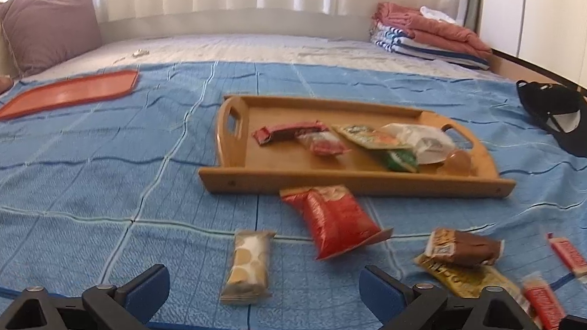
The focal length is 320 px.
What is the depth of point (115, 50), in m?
1.237
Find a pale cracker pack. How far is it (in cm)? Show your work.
Position in the image: (248, 266)
Endpoints: (231, 266), (268, 270)
Apparent size = sqrt((268 - 231)**2 + (270 - 266)**2) = 37 px
Real size ~ 2.5 cm
Depth = focal length * real size / apparent size = 320 * 2.5 / 37 = 21.6 cm
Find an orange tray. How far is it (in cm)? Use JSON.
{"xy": [67, 94], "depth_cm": 62.6}
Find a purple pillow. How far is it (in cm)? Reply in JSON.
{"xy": [47, 27], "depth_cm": 101.5}
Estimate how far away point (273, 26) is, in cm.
155.9
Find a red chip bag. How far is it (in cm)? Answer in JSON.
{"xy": [333, 220], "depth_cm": 23.7}
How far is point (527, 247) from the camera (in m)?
0.242
